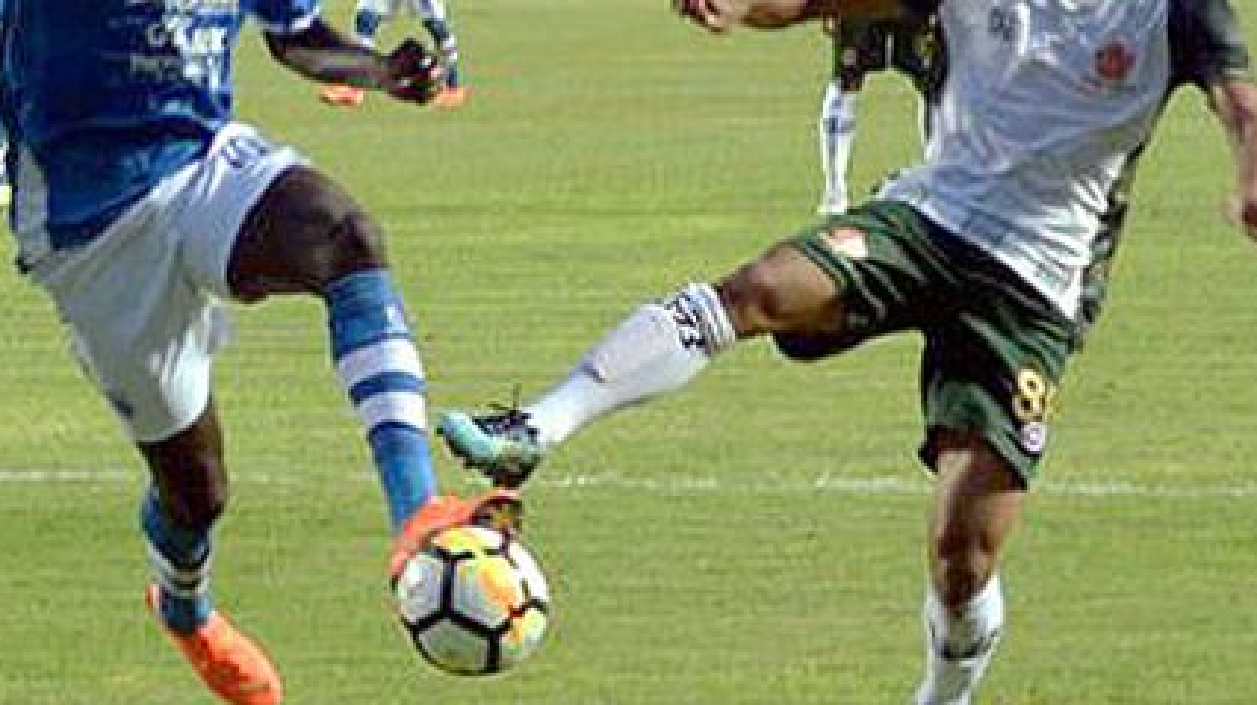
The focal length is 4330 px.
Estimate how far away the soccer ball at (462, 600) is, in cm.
780.9
